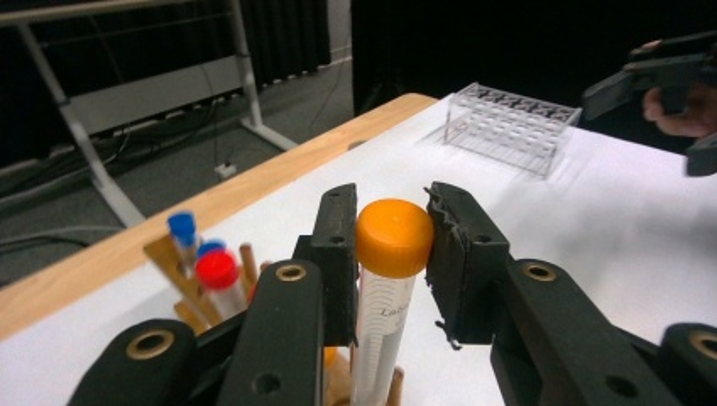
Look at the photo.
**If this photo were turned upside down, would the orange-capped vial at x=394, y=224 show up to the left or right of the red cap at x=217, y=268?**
Left

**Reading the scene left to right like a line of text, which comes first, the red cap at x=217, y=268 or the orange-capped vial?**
The red cap

